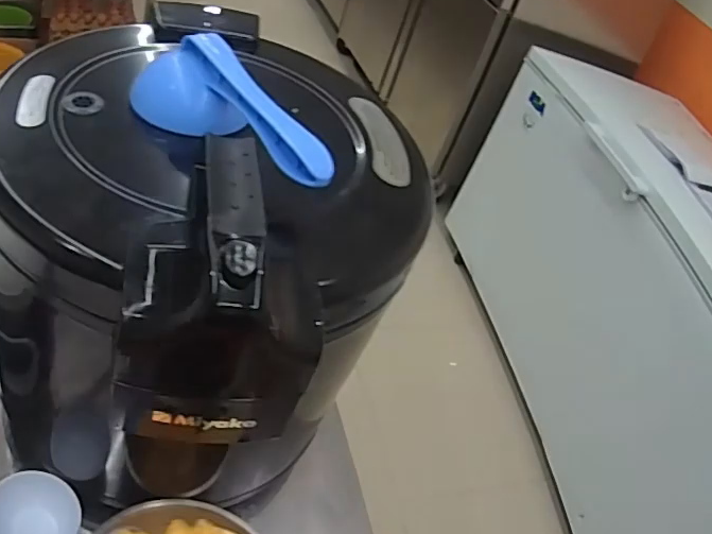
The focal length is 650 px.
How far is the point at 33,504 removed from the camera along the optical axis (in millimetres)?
537

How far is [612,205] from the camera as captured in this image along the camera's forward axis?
1.661 meters

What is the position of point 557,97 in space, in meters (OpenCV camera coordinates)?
(0.640, -0.517, 1.896)

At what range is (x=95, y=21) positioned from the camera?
6.511 feet

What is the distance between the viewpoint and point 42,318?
45.6 cm

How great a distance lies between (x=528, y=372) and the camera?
194.2cm

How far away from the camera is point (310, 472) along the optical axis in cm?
75.6

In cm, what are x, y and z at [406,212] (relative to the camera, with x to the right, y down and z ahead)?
(4.0, -4.2, 50.9)

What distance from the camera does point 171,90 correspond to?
0.485 meters

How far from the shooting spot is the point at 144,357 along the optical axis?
44.9 centimetres

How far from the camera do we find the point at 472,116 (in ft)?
7.451
